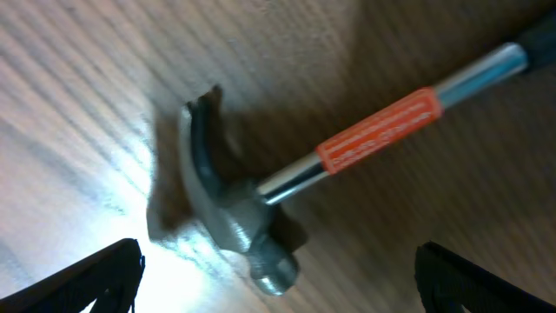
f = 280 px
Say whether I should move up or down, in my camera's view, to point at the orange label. up
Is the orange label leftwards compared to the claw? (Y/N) N
